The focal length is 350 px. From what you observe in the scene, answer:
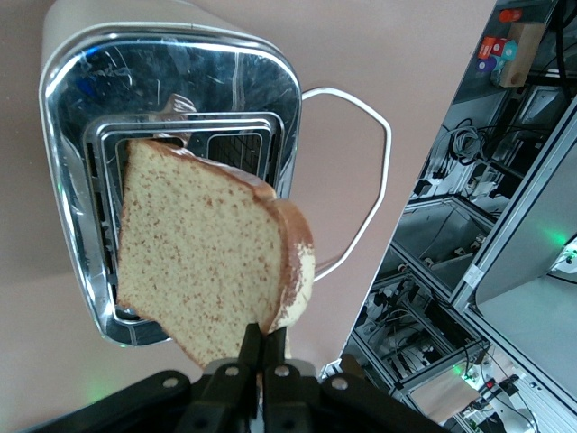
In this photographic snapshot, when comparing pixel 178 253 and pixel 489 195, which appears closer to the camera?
pixel 178 253

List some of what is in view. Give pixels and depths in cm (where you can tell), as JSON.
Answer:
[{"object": "white power cord", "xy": [388, 153]}, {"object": "toaster", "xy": [216, 77], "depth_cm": 19.4}]

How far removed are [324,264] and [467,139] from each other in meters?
1.455

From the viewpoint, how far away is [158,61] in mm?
176

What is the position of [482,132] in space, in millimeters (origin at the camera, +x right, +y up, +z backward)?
(1000, 447, -1805)

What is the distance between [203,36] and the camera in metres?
0.183

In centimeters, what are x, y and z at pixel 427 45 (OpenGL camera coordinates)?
(19.2, 24.2, -48.6)

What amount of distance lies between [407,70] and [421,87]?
0.157ft

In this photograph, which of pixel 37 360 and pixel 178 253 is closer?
pixel 178 253

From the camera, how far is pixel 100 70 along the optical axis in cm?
16.7

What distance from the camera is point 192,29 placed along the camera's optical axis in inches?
7.14

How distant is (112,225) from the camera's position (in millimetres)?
218

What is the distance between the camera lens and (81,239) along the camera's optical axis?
21.6 cm

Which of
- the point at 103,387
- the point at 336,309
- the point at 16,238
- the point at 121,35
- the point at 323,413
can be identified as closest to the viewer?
the point at 323,413

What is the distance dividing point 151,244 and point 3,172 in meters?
0.237

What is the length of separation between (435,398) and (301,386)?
229.7 centimetres

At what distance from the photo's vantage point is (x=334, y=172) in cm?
54.3

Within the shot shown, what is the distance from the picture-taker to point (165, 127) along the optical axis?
196 mm
